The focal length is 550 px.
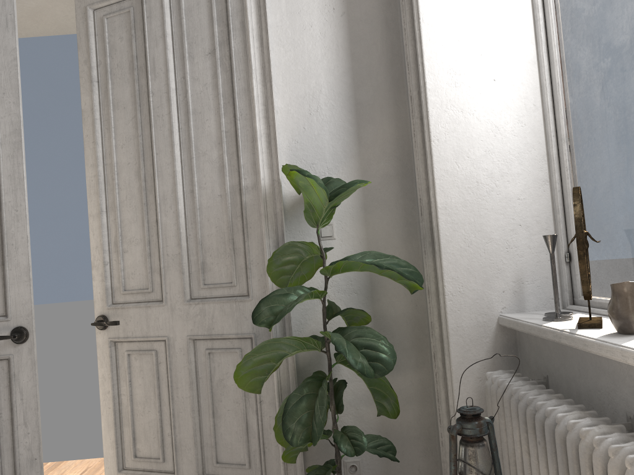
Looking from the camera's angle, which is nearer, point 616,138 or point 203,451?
point 616,138

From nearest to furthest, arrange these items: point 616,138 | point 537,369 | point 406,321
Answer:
point 616,138, point 537,369, point 406,321

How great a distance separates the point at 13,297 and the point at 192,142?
1.09m

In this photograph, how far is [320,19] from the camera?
257cm

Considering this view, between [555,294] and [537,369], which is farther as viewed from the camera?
[537,369]

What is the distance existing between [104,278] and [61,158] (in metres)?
41.5

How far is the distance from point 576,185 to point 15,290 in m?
2.44

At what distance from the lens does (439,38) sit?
7.21 ft

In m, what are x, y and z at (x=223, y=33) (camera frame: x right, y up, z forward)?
(-0.45, 1.00, 2.64)

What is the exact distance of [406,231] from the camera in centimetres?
253

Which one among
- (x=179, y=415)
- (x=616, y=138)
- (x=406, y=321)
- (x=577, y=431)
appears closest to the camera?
(x=577, y=431)

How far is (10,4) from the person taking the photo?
257 cm

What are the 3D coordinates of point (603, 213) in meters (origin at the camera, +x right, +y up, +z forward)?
(0.99, 0.10, 1.90)

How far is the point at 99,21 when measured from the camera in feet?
9.62

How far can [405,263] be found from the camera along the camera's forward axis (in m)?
2.13

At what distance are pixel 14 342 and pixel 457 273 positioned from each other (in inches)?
77.9

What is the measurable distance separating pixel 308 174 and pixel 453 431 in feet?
3.02

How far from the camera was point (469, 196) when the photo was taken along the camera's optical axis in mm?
2169

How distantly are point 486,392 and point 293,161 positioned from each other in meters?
1.29

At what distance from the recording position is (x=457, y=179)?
2173 mm

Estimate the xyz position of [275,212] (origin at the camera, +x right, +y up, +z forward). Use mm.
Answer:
(-191, 136, 2512)

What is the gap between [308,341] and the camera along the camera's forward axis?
215cm
